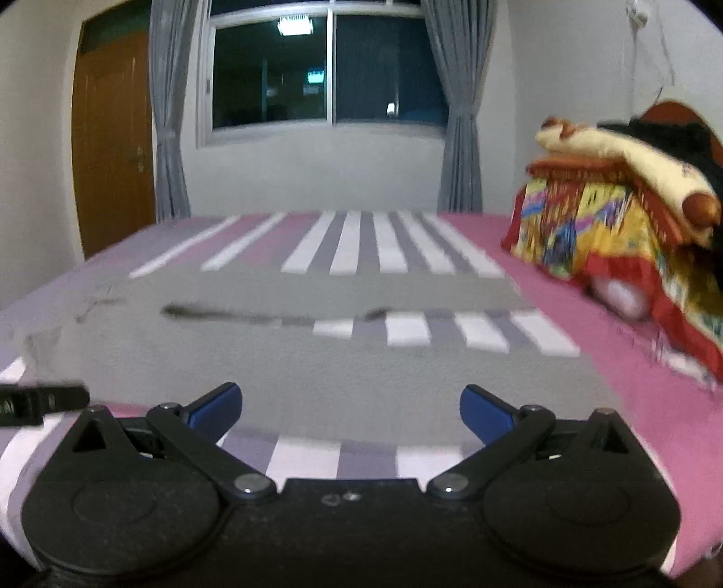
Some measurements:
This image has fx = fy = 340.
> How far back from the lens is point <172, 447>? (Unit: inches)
2.6 in
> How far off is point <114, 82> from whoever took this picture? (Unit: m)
1.485 m
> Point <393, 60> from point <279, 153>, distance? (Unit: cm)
94.4 cm
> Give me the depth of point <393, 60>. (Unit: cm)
167.8 cm
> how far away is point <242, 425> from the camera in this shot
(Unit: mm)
280 mm
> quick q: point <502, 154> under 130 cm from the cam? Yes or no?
no
